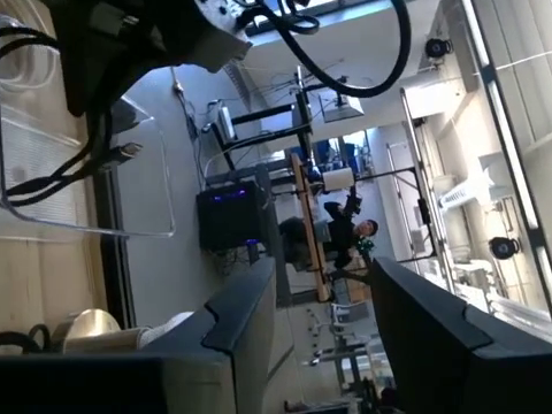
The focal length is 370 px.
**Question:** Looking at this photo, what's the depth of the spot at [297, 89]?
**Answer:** 3.55 metres

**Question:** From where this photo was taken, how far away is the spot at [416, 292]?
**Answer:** 0.08 metres

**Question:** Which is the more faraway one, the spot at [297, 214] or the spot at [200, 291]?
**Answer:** the spot at [297, 214]

